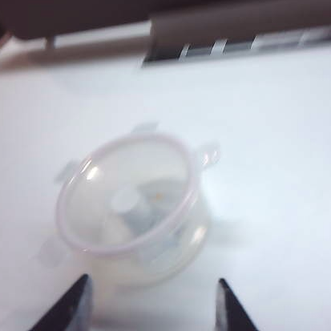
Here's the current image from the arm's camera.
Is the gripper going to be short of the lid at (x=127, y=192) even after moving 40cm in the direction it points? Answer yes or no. No
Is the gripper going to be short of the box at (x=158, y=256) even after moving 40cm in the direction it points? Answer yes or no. No
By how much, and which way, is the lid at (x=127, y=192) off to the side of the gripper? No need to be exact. 6cm left
